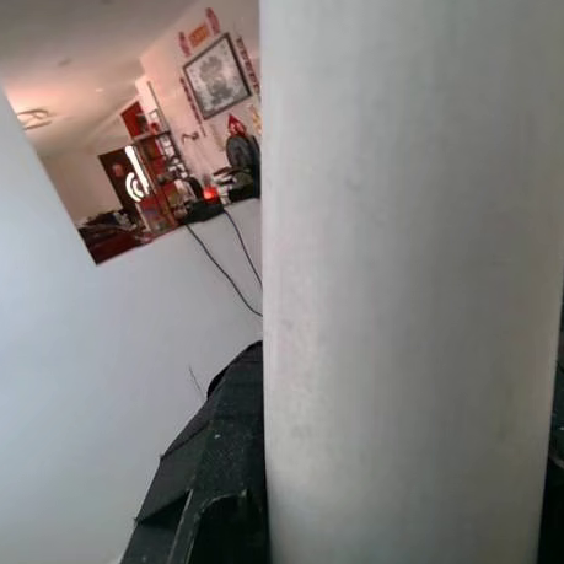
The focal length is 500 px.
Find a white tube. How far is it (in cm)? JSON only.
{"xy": [385, 270], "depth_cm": 5.4}
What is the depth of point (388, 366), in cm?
5.4
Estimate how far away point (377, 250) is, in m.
0.05
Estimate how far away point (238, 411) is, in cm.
7.0
